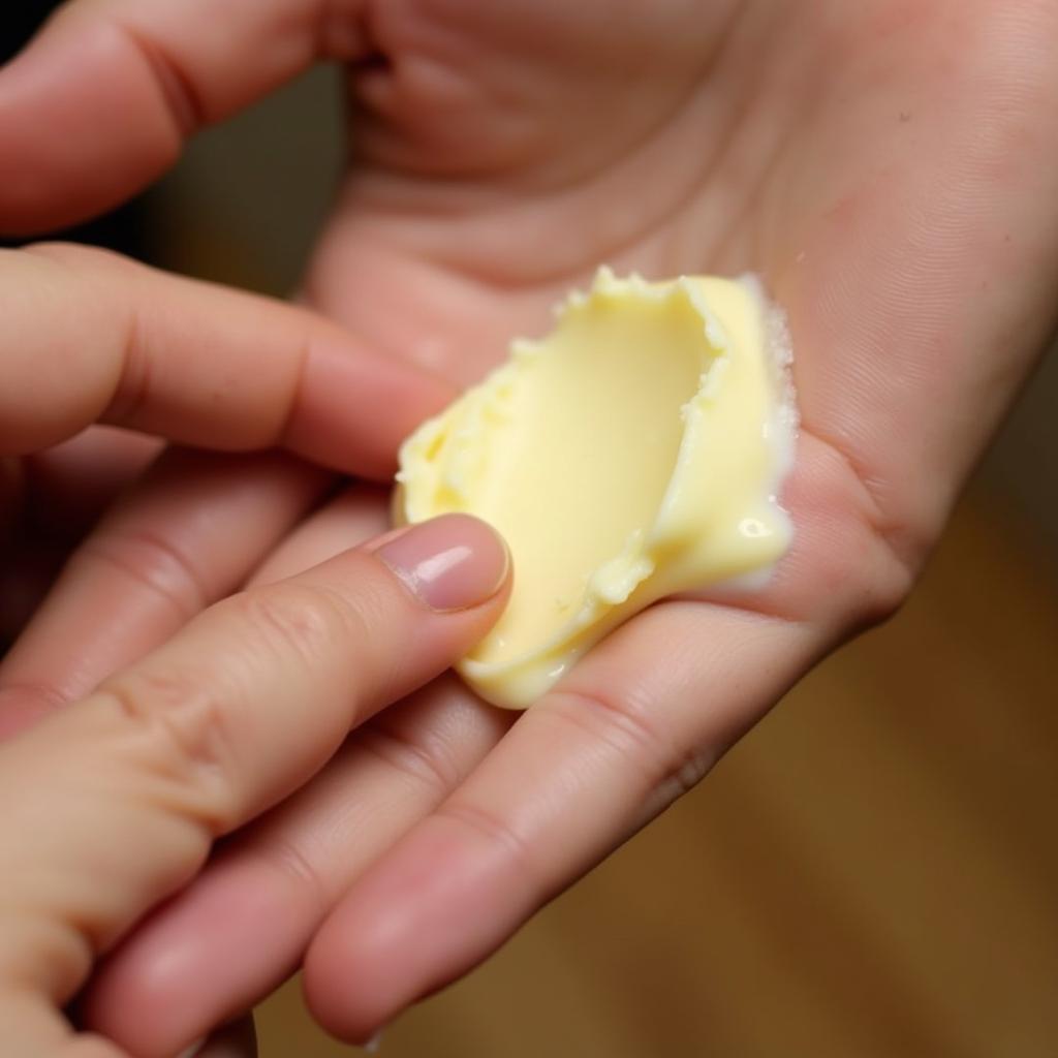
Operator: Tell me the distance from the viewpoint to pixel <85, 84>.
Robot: 8.8 in.
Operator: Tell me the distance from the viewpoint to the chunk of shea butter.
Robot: 8.1 in.
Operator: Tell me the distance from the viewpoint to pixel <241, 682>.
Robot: 6.9 in.
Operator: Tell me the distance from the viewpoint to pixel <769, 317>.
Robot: 8.1 in.
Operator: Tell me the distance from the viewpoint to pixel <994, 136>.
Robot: 7.8 in.
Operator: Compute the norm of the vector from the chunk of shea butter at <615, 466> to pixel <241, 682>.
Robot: 1.9 in.
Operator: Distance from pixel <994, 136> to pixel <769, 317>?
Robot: 1.1 in.
